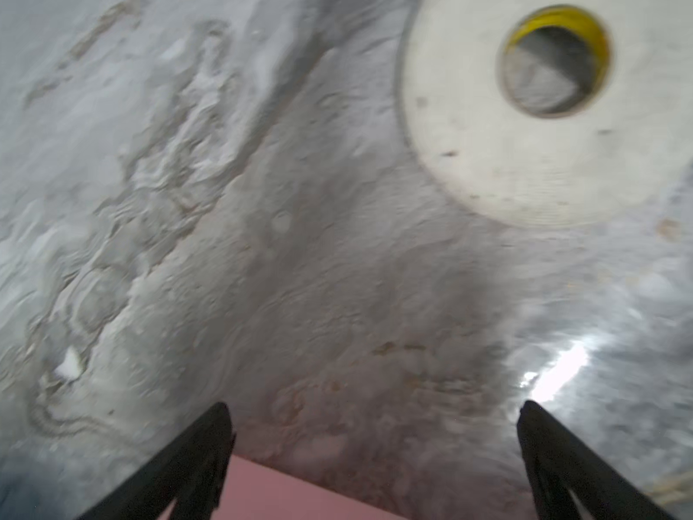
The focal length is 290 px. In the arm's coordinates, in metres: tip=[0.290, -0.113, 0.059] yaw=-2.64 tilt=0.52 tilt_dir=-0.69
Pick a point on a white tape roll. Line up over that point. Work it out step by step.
White tape roll: at (532, 170)
Where the gripper would land: (400, 371)
Gap right in the picture ≈ 0.055 m
Gap up in the picture ≈ 0.084 m
Picture right, in the arm's axes = (cos(yaw), sin(yaw)) = (cos(-2.64), sin(-2.64)) = (-0.877, -0.481)
Picture up, in the arm's axes = (-sin(yaw), cos(yaw)) = (0.481, -0.877)
Move = gap right · picture right + gap up · picture up = 0.055 · (-0.877, -0.481) + 0.084 · (0.481, -0.877) = (-0.008, -0.100) m
New position = tip + move = (0.290, -0.113) + (-0.008, -0.100) = (0.282, -0.213) m
Distance to move = √((-0.008)² + (-0.100)²) = 0.100 m
Already lined up (within 0.02 m)? 0.100 ≥ 0.02, so no
